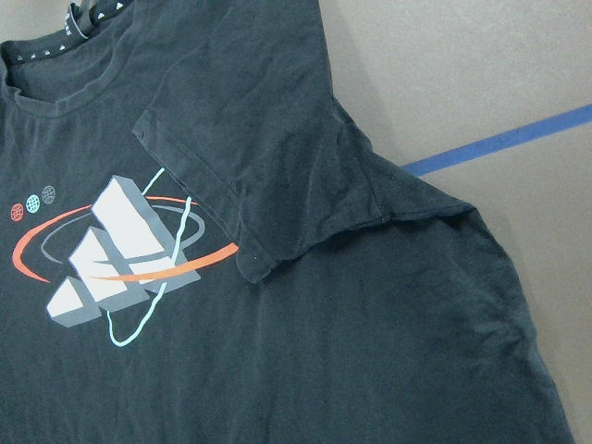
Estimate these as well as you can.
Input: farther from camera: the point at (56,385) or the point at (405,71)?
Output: the point at (56,385)
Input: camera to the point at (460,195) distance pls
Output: ~27 cm
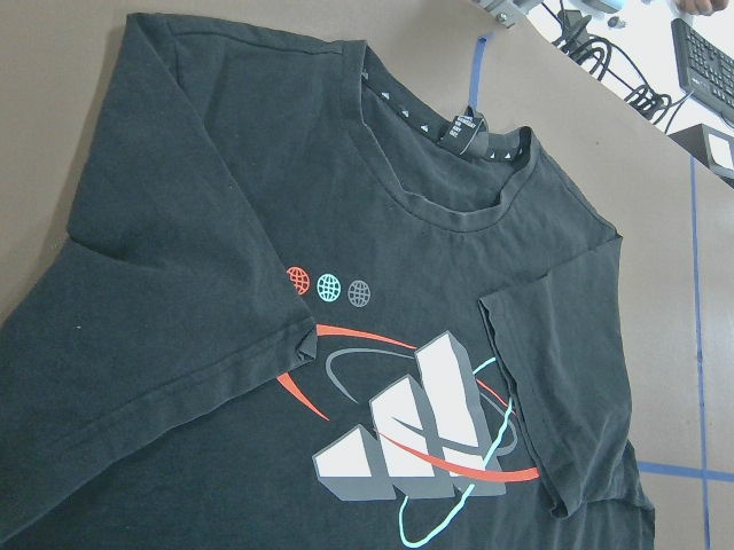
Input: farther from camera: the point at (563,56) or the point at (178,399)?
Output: the point at (563,56)
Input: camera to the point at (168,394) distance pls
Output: ~27 cm
